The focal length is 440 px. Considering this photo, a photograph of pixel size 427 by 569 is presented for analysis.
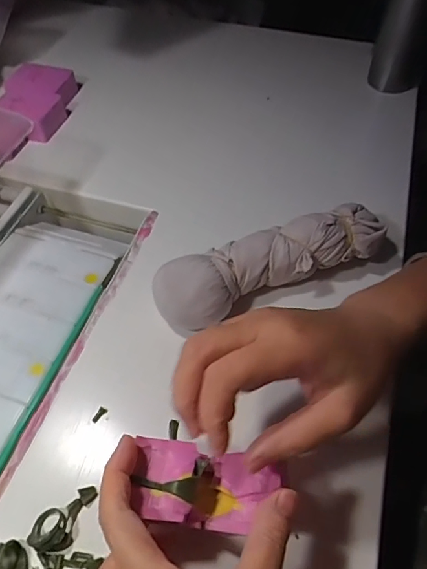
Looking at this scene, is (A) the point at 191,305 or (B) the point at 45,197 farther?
(B) the point at 45,197

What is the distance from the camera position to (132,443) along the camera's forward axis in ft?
0.867

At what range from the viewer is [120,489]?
24.2cm

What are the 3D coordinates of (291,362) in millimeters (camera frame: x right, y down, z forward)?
(39, 39, 218)

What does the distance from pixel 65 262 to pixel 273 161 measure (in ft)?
1.719

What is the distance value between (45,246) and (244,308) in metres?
0.202

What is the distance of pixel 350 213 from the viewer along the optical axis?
0.386 metres

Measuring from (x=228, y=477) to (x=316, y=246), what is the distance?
20.0cm

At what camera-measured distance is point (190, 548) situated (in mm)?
286

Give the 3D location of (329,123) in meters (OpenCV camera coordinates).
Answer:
(0.192, -0.267, 0.720)

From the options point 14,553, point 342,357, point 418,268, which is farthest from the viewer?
point 418,268

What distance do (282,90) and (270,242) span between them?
395mm

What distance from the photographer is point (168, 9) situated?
2.409ft

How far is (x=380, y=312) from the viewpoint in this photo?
0.272 meters

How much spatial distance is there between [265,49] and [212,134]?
0.168m

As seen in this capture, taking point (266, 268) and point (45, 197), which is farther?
point (45, 197)

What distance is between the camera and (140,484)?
26.1 cm

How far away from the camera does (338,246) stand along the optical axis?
1.241 feet

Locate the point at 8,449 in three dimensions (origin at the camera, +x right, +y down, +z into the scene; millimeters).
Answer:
(-149, 120, 316)

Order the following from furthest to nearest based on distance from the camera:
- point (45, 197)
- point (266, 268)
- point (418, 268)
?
1. point (45, 197)
2. point (266, 268)
3. point (418, 268)

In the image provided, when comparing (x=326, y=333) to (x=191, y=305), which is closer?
(x=326, y=333)

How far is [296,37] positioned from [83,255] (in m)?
0.502

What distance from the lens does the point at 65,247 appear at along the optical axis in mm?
426
